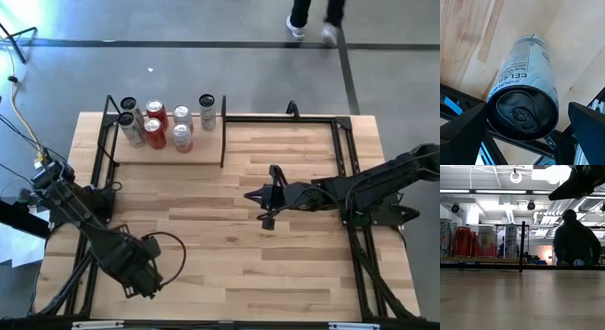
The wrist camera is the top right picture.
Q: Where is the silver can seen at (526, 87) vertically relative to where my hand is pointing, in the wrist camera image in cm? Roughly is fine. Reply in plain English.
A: Approximately 2 centimetres up.
